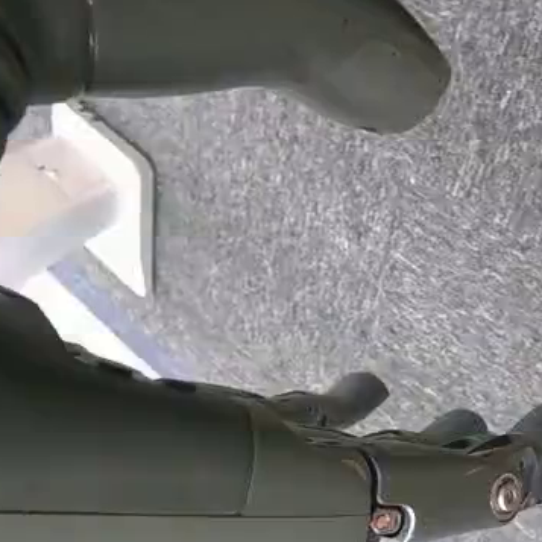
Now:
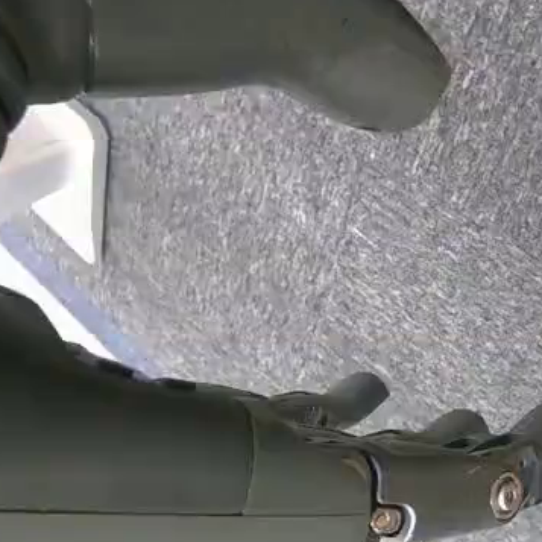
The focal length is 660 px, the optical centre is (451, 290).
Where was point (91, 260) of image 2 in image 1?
[143, 293]
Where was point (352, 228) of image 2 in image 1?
[395, 253]
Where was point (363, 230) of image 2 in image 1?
[406, 254]
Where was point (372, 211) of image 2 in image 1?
[415, 236]
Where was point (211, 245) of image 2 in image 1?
[257, 274]
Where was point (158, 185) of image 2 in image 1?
[203, 218]
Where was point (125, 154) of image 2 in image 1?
[170, 189]
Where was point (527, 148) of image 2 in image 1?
out of view
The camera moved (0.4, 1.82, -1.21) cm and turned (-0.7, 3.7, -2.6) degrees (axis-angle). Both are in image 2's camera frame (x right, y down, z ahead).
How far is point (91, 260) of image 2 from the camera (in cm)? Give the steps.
In image 1: (143, 293)
Lens distortion: small
Without the rotation = (143, 293) rotated by (0.7, -3.7, 2.6) degrees = (90, 269)
Shift in y = 269 − 260 = 9 px, too small to triangulate
Depth by eye ≈ 131.1 cm
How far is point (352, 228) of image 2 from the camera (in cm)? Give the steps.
In image 1: (395, 253)
Lens distortion: small
Without the rotation = (395, 253) rotated by (0.7, -3.7, 2.6) degrees = (354, 241)
Shift in y = 241 − 228 = 13 px
Pixels from centre = 241 − 290 = -49 px
Depth = (focal length × move down − pixels from centre × move ahead) ÷ shift = (660 × 1.82 − (-49) × (-1.21)) ÷ 13 = (1201.2 − 59.29) ÷ 13 = 1141.91 ÷ 13 = 87.8 cm
